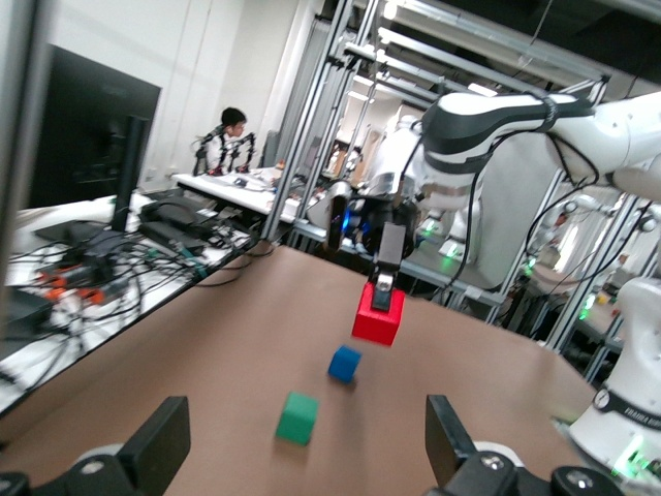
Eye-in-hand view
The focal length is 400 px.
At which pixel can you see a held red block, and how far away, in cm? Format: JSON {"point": [379, 317], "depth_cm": 56}
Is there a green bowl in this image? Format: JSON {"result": false}
